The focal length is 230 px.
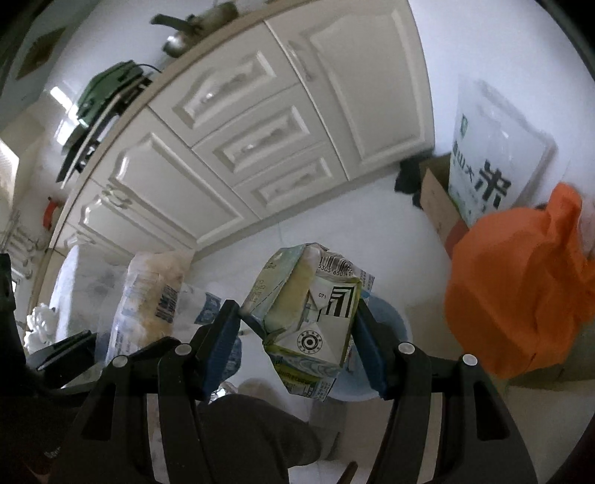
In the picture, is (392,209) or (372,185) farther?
(372,185)

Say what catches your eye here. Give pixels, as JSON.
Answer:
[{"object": "food package", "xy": [148, 298]}, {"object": "pale blue basin", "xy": [396, 314]}]

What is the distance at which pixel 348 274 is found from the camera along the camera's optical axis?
0.111 meters

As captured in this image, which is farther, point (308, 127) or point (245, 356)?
point (245, 356)

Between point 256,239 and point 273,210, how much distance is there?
7.37 inches

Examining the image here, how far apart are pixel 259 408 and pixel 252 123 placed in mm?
705

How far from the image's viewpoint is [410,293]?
65.9 centimetres

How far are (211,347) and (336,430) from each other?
2.357ft

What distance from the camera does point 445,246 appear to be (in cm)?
64.0

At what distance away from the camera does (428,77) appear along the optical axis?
1.651 ft

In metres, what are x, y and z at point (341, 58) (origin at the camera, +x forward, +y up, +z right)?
(0.468, 0.513, 0.138)

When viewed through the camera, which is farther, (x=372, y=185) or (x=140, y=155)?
(x=372, y=185)

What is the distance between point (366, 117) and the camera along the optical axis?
2.106 ft

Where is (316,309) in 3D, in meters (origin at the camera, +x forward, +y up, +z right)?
(0.100, -0.029, 0.011)

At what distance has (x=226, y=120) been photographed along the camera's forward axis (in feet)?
1.942

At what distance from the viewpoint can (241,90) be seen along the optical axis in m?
0.520

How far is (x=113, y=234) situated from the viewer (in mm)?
879

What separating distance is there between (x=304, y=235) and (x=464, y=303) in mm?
706
